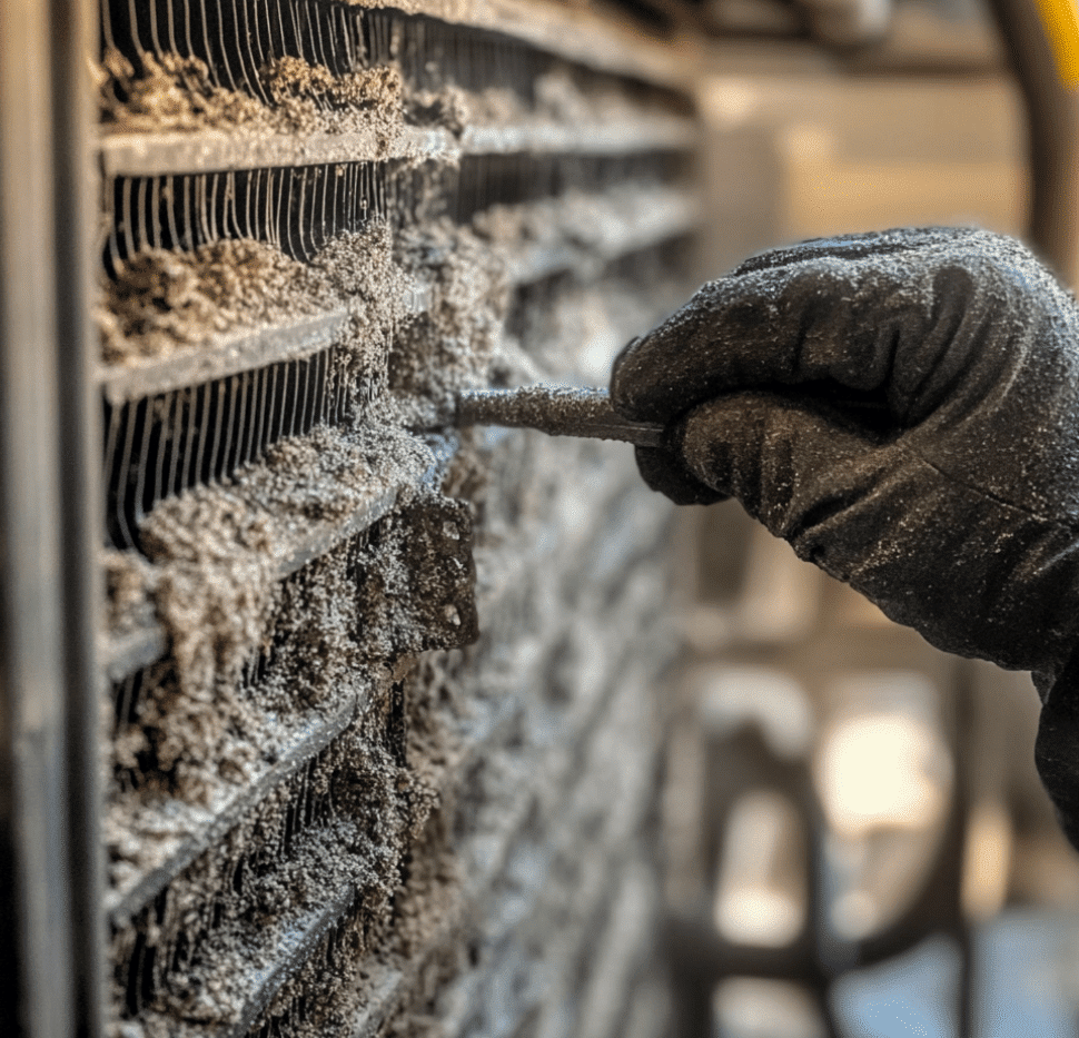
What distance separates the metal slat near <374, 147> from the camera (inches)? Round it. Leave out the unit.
18
